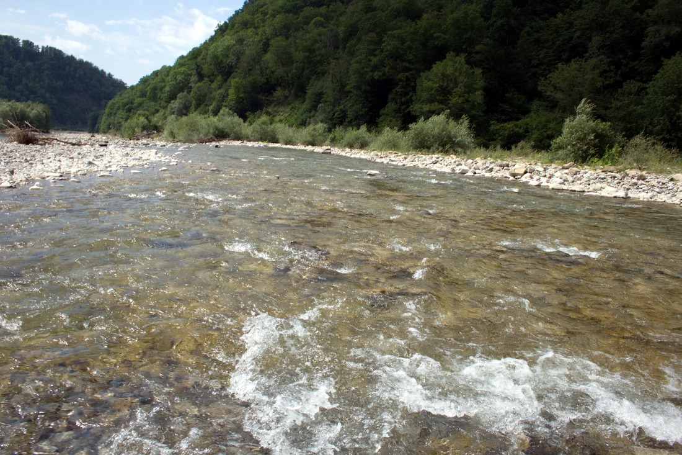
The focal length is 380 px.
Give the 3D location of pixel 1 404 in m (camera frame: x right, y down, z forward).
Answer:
(-2.03, 1.06, 2.24)

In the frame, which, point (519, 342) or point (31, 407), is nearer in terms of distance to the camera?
point (31, 407)

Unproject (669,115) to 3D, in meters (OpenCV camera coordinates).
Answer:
(18.34, -6.22, 20.92)

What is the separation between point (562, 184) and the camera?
12469 mm

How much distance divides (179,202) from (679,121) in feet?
83.9

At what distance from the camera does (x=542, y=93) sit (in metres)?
34.3

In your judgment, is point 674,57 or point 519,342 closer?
point 519,342

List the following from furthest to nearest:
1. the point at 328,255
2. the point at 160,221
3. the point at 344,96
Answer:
the point at 344,96, the point at 160,221, the point at 328,255

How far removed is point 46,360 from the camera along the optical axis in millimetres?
2672

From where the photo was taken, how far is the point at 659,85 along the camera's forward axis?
21.3 m

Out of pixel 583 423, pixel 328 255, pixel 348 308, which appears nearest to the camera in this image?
pixel 583 423

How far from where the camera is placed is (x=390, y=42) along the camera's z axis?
39156 mm

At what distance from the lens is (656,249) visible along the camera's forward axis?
6098mm

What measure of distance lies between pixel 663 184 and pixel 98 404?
15344 mm

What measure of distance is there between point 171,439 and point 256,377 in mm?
703

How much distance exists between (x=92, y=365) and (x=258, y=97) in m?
69.9

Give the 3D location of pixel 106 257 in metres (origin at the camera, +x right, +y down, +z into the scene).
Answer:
(-2.92, 0.38, 4.66)

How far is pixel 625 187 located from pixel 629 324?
425 inches

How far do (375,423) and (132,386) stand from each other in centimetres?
160

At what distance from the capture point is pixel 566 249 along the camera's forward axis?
19.2 feet

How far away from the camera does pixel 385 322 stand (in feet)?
11.5

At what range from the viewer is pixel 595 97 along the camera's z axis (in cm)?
2653

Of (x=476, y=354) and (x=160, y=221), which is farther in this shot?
(x=160, y=221)
